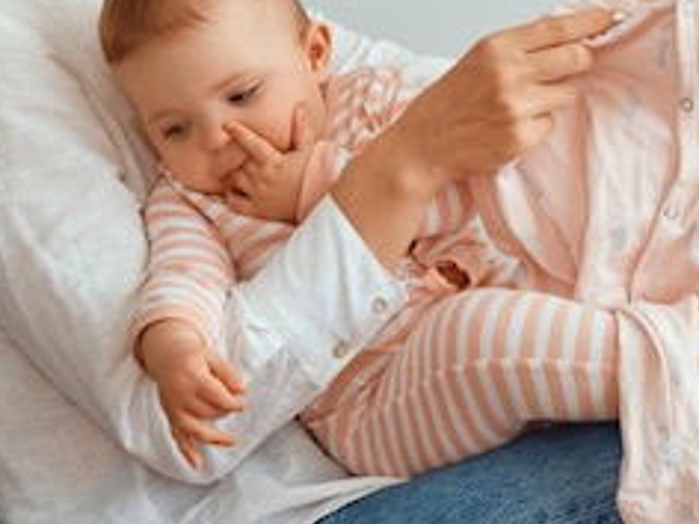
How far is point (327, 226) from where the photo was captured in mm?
1777

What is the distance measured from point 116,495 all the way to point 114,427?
3.4 inches

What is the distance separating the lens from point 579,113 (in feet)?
6.11

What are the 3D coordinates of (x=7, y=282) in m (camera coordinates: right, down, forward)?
(-0.25, 0.01, 1.79)

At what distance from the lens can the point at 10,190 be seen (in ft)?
5.86

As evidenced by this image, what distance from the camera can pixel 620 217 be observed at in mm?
1832

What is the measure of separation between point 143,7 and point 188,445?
0.35 metres

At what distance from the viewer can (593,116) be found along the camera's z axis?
1.85 m

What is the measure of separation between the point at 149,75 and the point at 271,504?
350 mm

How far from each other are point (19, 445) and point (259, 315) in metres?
0.24

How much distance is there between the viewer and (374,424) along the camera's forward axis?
6.20 ft

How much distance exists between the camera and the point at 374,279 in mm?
1780

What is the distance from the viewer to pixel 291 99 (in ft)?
6.18

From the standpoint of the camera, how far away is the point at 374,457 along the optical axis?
1.91 metres

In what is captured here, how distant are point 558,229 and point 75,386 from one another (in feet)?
1.28

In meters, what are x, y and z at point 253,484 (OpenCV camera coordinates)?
(-0.08, 0.18, 1.89)

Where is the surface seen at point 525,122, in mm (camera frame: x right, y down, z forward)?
(133, -105, 1778)

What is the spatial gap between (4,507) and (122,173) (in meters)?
0.28
